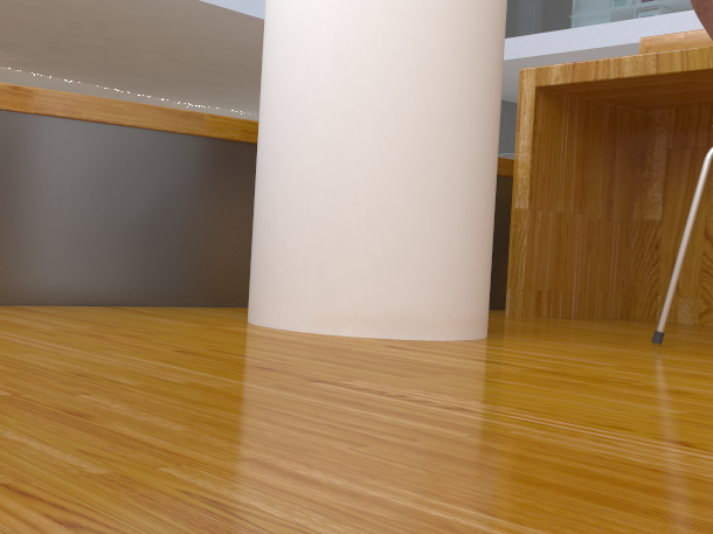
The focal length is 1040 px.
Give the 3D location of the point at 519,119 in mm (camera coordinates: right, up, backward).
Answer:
(392, 356, -2550)

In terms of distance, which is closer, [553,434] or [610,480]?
[610,480]

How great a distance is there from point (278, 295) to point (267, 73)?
1.28ft

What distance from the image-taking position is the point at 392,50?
1662 millimetres

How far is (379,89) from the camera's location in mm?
1663

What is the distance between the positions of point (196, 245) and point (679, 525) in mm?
1683

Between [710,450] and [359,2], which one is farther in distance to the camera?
[359,2]

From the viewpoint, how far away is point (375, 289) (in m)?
1.67

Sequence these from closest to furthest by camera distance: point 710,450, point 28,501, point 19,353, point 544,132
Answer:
point 28,501 < point 710,450 < point 19,353 < point 544,132

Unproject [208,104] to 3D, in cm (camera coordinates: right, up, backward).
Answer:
(-215, 237, -1497)

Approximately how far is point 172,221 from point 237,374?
109cm

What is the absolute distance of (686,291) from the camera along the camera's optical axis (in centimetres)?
272

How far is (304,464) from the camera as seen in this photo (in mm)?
665

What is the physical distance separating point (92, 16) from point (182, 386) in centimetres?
1019

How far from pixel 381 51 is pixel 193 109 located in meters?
13.8

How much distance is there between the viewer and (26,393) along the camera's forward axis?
0.87 metres

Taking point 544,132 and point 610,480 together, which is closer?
point 610,480

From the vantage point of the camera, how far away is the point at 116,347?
1.28m

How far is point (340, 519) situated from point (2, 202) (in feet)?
4.93

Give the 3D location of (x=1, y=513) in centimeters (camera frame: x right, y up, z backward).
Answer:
(-17, -12, -50)

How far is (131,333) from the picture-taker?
4.85ft

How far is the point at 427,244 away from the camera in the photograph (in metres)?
1.68

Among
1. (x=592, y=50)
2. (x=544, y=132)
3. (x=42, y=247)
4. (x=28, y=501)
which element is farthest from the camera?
(x=592, y=50)
